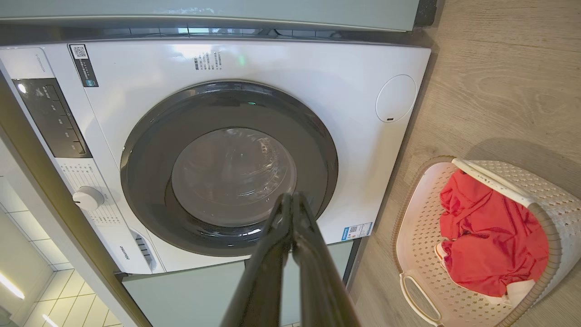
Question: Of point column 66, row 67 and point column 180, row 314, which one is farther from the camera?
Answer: Point column 180, row 314

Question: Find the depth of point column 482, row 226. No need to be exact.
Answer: 38 centimeters

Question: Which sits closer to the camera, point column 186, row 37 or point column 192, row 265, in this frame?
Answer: Point column 186, row 37

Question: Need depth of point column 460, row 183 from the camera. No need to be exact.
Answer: 39 centimeters

